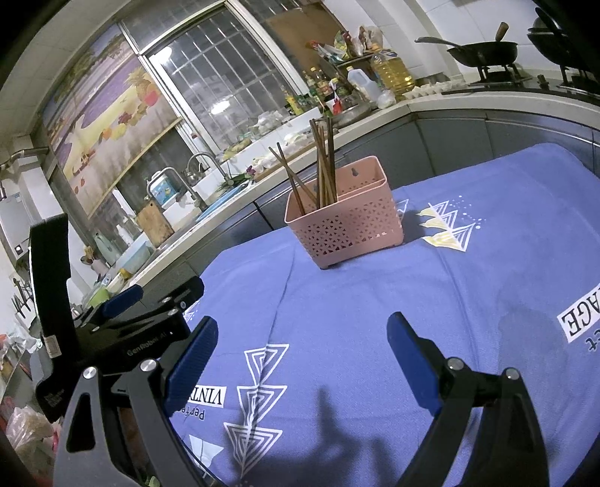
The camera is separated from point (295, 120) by one hundred sixteen centimetres.
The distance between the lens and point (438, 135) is sixty-nine centimetres.
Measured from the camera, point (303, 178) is eighty-one centimetres away.
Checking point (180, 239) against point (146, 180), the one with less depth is point (180, 239).
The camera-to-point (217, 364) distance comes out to thirty-four centimetres.
